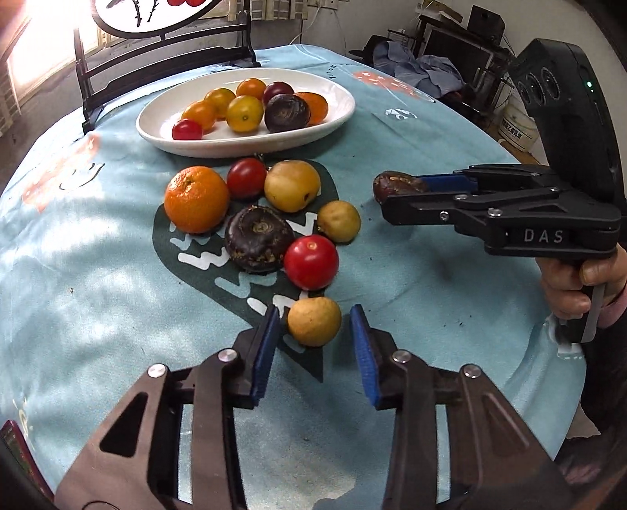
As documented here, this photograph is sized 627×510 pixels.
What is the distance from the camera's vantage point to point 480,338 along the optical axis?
0.128 metres

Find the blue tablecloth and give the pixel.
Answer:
[98, 283]

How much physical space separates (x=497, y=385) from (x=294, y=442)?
0.135 metres

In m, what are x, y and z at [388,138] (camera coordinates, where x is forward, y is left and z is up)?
(0.254, -0.088, 0.130)

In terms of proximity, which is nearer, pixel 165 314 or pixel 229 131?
pixel 165 314

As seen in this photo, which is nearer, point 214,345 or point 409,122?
point 214,345

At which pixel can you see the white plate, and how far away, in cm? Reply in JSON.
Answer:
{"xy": [251, 145], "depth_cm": 16.8}

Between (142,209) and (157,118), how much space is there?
146 millimetres

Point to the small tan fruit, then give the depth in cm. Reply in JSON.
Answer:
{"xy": [314, 321], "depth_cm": 11.0}

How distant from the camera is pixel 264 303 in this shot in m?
0.132

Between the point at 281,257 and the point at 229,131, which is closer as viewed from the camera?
the point at 281,257

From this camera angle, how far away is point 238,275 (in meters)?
0.140

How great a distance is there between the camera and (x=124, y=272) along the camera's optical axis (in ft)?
0.419

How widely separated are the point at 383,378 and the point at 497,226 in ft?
0.244

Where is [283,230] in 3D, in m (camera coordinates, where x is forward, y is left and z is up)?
(0.142, 0.018, 0.011)

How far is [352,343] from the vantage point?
124 millimetres

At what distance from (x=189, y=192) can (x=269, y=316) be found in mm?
89

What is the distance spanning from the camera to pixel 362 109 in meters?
0.273

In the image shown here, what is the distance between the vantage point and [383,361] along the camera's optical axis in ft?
0.251

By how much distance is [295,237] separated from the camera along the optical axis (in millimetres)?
149
